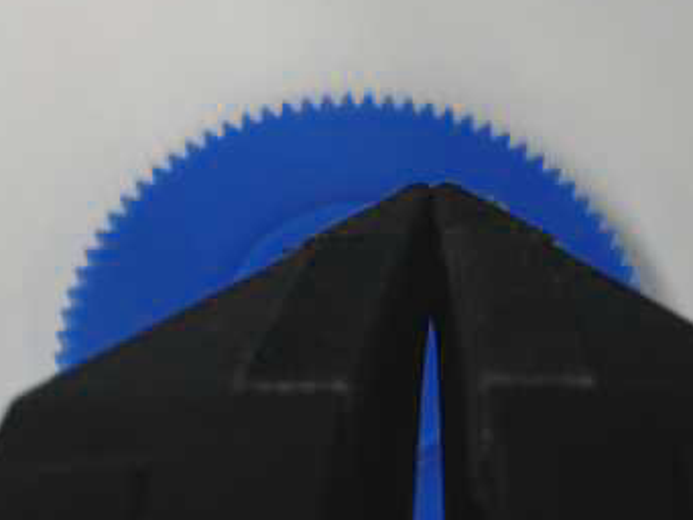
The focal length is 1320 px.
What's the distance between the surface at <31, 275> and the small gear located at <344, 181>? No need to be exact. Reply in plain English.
I get 0.08 m.
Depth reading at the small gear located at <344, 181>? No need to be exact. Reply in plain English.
Around 0.32 m.
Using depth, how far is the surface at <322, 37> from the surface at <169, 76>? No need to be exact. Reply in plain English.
Straight line: 0.04 m.
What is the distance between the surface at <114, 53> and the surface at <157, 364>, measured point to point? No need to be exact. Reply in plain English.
roughly 0.27 m
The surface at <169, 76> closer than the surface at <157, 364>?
nope
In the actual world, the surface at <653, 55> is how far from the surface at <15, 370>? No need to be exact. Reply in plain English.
Just about 0.18 m.
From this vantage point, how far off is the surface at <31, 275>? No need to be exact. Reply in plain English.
Depth: 0.32 m.
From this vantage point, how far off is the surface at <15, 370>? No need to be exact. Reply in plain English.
It's about 0.31 m away.
